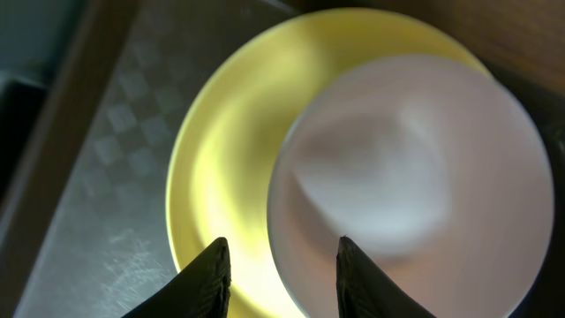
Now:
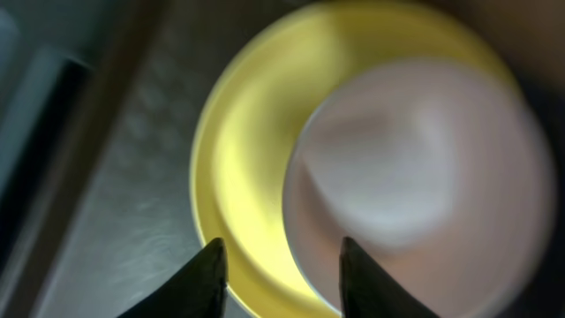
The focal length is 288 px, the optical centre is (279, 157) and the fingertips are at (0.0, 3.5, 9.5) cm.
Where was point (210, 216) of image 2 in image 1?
[185, 236]
